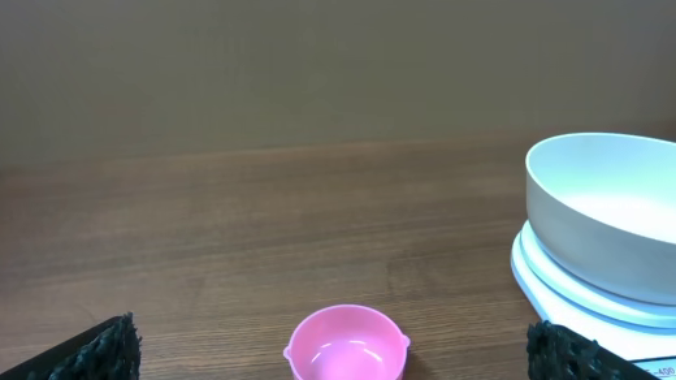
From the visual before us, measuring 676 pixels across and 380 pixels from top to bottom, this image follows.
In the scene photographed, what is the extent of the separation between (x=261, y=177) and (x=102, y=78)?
0.808 ft

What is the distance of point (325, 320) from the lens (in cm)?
29.0

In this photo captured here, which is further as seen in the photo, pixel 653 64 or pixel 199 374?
pixel 653 64

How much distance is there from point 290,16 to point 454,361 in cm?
44.0

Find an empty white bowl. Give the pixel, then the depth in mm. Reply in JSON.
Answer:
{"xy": [642, 212], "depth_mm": 351}

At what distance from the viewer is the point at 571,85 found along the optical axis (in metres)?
0.616

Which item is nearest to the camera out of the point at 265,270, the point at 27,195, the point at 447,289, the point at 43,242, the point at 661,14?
the point at 447,289

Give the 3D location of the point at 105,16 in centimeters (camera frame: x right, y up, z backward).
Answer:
(-28.1, 21.1, -51.3)

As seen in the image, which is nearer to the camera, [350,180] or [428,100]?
[350,180]

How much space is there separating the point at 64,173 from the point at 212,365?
0.416m

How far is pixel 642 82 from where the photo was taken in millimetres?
626

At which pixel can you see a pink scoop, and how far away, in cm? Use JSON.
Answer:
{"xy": [346, 362], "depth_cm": 28.4}

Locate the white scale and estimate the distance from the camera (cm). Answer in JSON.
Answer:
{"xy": [603, 303], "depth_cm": 27.8}

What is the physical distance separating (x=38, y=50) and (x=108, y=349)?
23.00 inches

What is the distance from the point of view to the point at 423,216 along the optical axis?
0.445m

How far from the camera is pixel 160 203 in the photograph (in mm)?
489

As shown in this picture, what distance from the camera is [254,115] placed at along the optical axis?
1.942ft

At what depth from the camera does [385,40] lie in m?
0.560

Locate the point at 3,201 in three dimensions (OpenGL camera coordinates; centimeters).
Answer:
(-40.3, -1.3, -50.7)

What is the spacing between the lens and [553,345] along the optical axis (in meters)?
0.091
